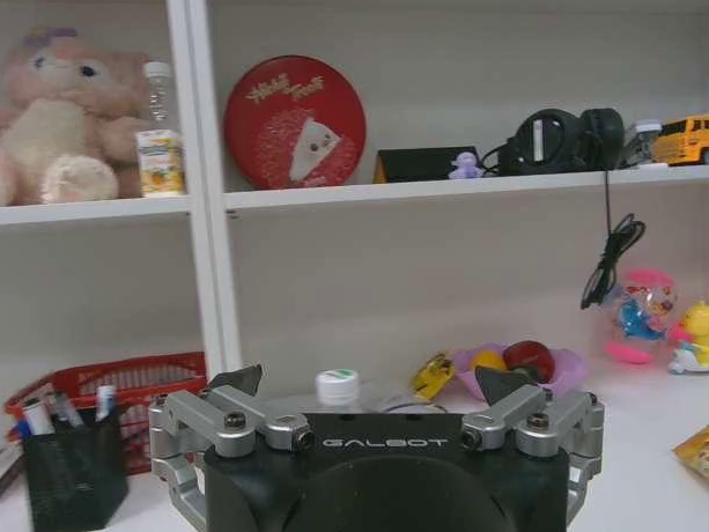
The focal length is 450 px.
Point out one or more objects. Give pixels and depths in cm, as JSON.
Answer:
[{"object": "pen cup", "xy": [67, 478], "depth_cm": 45.6}, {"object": "can", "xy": [338, 389], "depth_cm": 34.4}]

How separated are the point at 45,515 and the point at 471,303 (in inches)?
27.02

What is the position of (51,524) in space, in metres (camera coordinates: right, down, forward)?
(-0.312, 0.267, 0.455)

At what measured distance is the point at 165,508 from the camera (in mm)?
491

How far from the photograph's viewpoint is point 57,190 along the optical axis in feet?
1.63

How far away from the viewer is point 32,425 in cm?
45.1

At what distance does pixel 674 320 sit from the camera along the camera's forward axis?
2.683ft

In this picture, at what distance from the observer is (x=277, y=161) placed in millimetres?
677

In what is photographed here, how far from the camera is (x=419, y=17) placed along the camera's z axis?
78.8cm

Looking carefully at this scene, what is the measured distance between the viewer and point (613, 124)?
64.5 centimetres

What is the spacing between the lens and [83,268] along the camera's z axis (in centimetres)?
69.4

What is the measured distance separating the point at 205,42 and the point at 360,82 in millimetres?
336

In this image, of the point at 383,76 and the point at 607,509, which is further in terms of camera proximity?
the point at 383,76

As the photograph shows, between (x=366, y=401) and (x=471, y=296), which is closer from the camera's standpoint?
(x=366, y=401)

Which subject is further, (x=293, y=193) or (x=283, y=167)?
(x=283, y=167)

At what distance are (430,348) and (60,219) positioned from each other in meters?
0.61

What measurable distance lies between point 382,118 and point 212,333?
47.9 cm

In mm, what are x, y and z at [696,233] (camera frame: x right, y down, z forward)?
(718, -69, 953)
